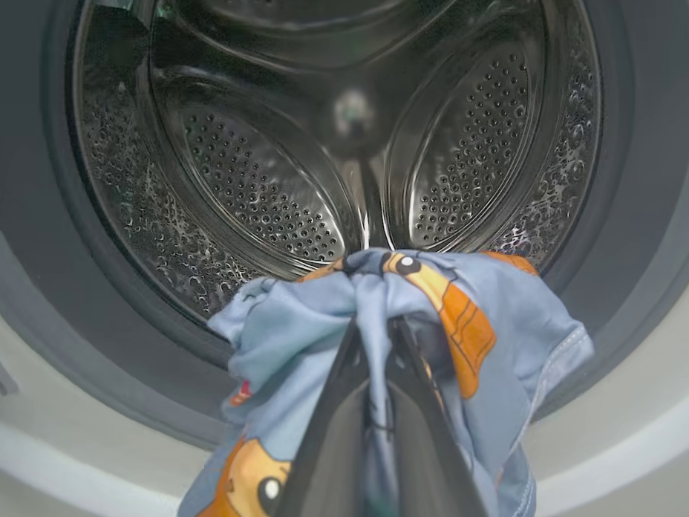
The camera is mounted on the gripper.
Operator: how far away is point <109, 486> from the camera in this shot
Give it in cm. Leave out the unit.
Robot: 25
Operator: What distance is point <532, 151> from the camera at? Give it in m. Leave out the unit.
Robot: 0.46
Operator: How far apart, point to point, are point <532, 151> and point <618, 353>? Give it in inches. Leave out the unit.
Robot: 14
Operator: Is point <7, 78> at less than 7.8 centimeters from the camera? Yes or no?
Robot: No.
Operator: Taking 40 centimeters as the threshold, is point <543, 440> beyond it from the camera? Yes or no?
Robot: No.
